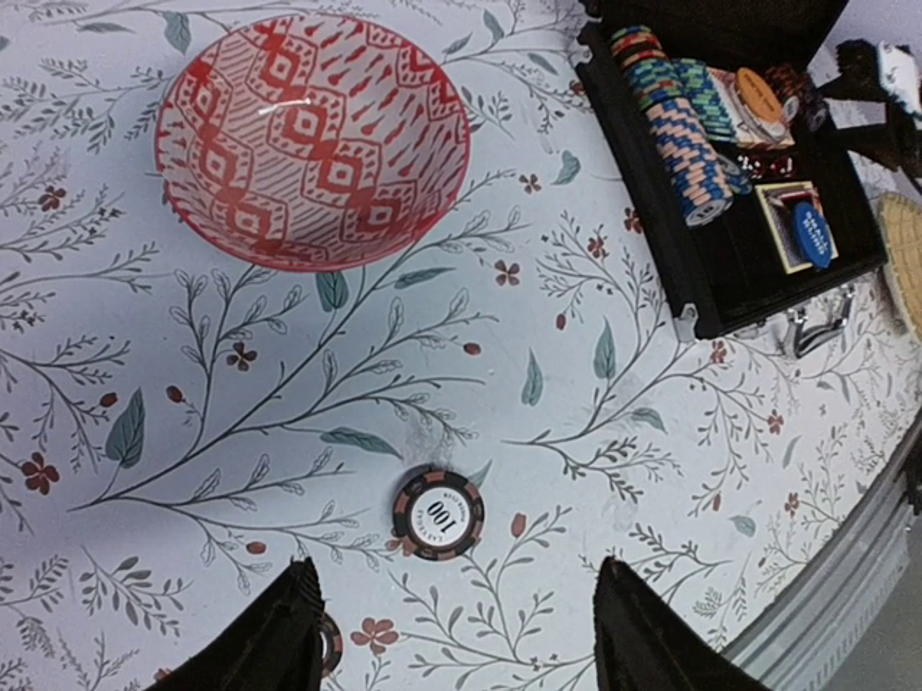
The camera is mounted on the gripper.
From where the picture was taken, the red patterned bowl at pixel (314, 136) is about 0.206 meters away.
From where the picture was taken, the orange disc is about 0.288 meters away.
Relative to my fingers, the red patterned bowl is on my left.
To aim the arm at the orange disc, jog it 0.222 meters right and 0.128 meters up.
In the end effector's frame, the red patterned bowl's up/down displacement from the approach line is 0.082 meters up.
